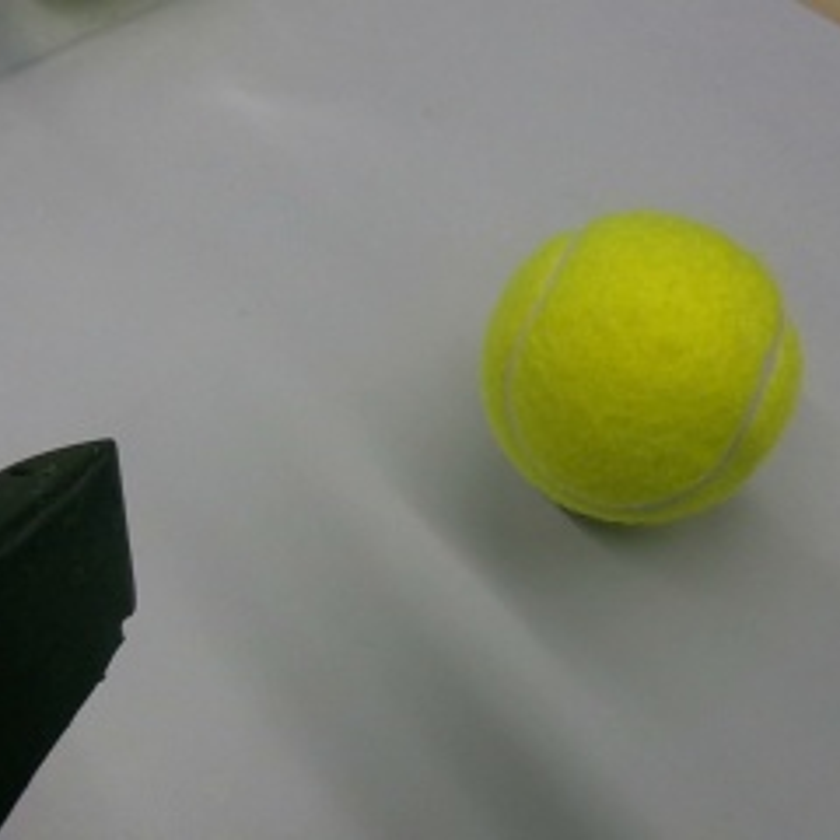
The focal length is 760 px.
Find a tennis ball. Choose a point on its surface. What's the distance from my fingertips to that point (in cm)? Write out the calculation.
Where the fingertips would meet: at (493, 463), depth ≈ 11.2 cm
Tennis ball: at (642, 362), depth ≈ 13.7 cm
Forward = object depth - fingertip depth = 13.7 - 11.2 = 2.5 cm
Right of the fingertips ≈ 2.9 cm
Down from the fingertips ≈ -1.7 cm
Distance = sqrt(forward^2 + right^2 + down^2) = sqrt(2.5^2 + 2.9^2 + (-1.7)^2) = 4.2 cm
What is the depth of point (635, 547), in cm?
18.5
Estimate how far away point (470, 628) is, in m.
0.175
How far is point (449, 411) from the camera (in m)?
0.201
